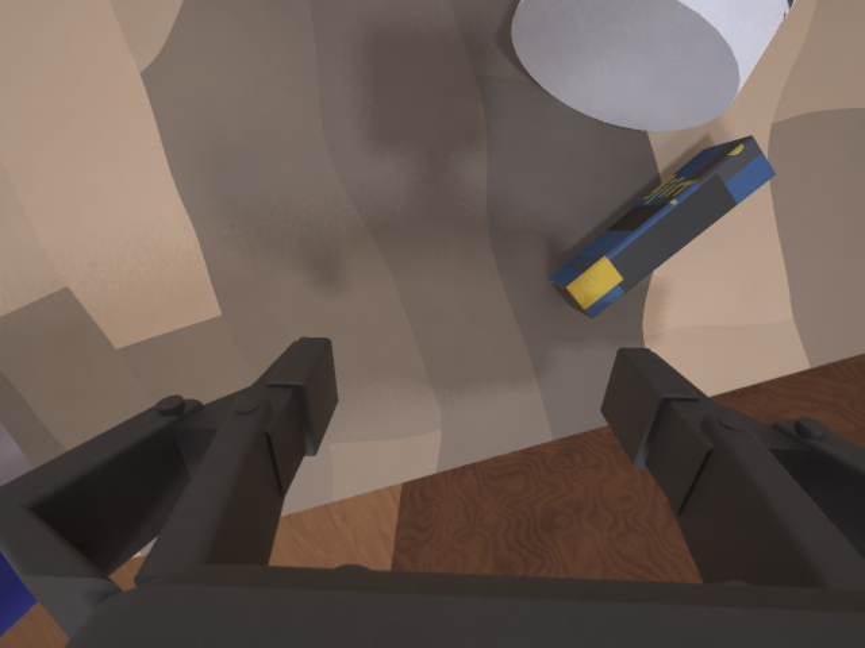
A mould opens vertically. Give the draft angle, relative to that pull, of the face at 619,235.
About 1 deg.
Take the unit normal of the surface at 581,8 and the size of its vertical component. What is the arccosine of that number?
About 90 deg.
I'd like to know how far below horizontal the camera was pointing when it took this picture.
About 75 deg.
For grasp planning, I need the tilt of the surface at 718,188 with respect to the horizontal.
About 0 deg.
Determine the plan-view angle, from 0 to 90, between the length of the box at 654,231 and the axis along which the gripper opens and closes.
About 44 deg.
